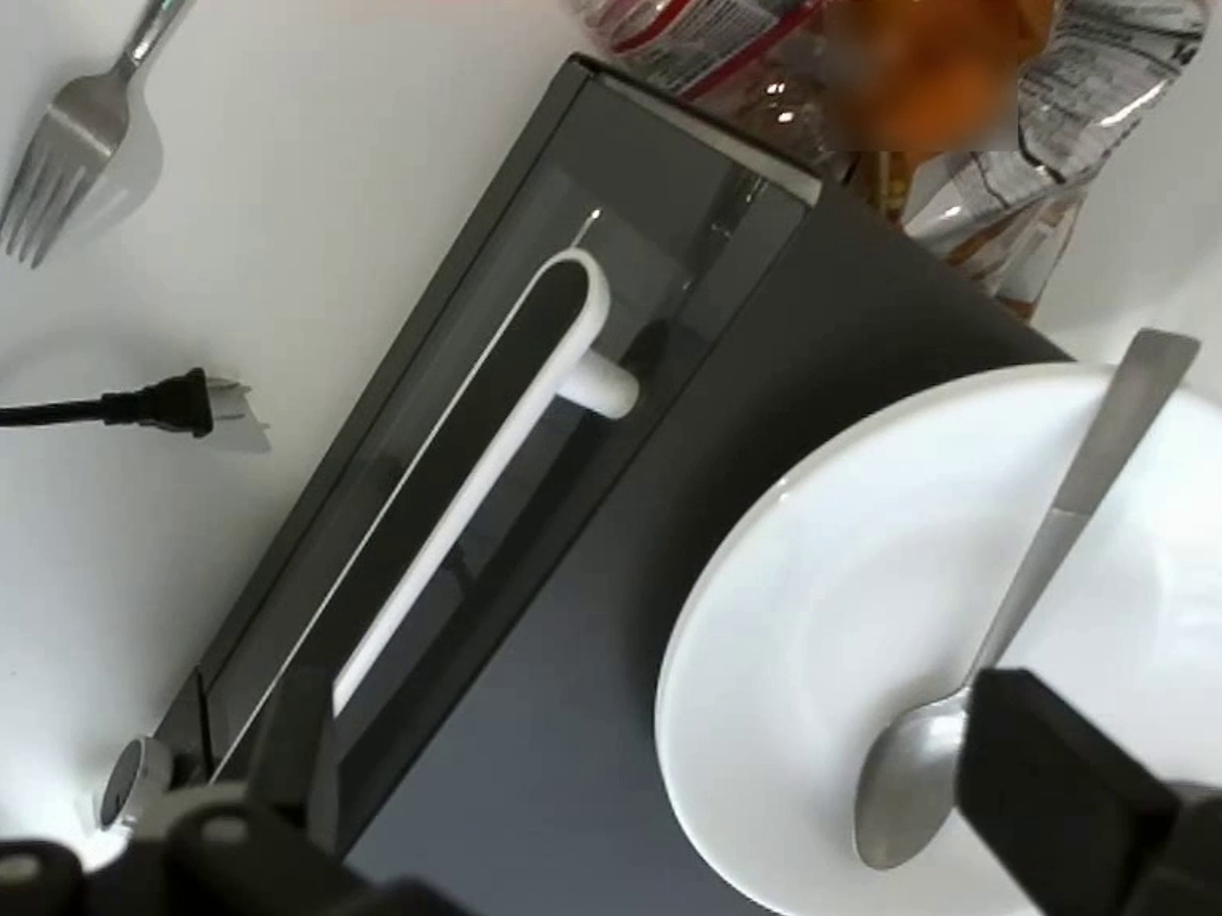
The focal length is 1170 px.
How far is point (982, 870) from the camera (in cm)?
34.4
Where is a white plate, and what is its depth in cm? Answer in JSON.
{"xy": [819, 638], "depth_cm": 30.2}
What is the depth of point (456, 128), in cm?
44.7
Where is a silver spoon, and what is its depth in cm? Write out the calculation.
Position in the image: (1023, 598)
Opposite edges: (866, 862), (1152, 330)
Apparent span = √((1152 − 866)² + (862 − 330)²) = 604 px
Real span ≈ 15.7 cm
Distance from the camera = focal length × real span / apparent span = 1170 × 15.7 / 604 = 30.4 cm
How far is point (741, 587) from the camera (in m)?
0.28
